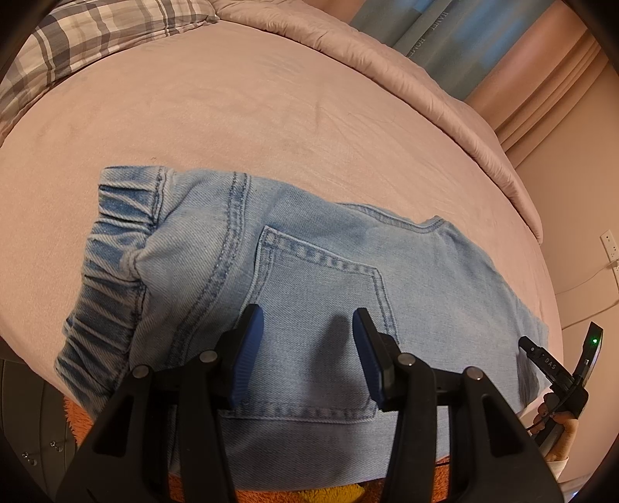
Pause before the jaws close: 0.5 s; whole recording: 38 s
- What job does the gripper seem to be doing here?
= Folding or straightening a denim garment
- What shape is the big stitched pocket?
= It is roughly a four-sided patch with mostly straight edges.
- depth from camera for pixel (216,246)
In cm, please. Number only.
= 8.8
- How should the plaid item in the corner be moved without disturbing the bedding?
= Grip it by an edge and lift it gently straight up rather than dragging it.
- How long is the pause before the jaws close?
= 0.5 s
- The jeans seen at (310,294) and pixel (419,329): how much farther off is the second one (cm)? Number only.
= 2.5
